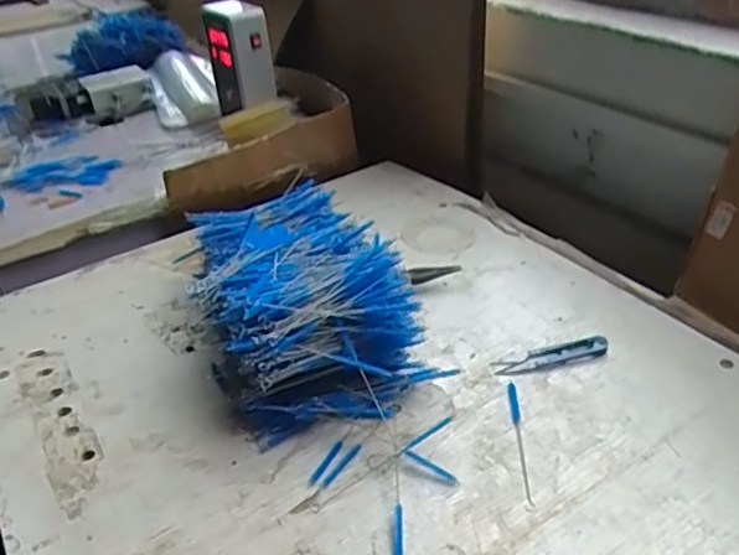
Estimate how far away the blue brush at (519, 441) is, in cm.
54.3
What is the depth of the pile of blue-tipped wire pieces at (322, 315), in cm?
66.7
